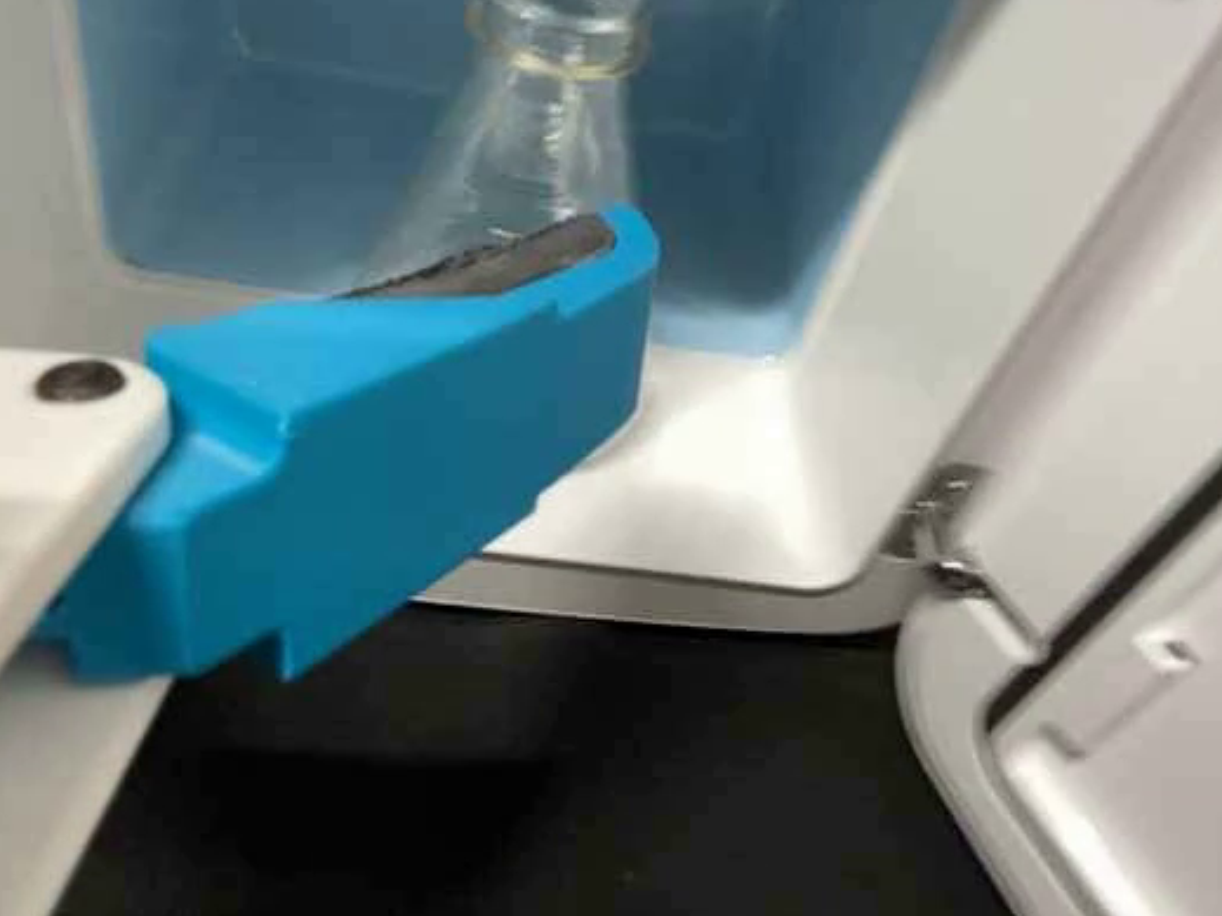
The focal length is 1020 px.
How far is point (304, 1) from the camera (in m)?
0.36
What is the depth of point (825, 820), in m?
0.25
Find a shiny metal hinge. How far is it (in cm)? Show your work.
Location: (924, 538)
Opposite edges: (933, 472), (936, 587)
Size in pixels = sqrt((936 - 933)^2 + (587 - 472)^2) = 115 px
Actual size: about 2.6 cm
Depth = focal length * actual size / size in pixels = 1020 * 2.6 / 115 = 23.1 cm
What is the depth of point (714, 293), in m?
0.34
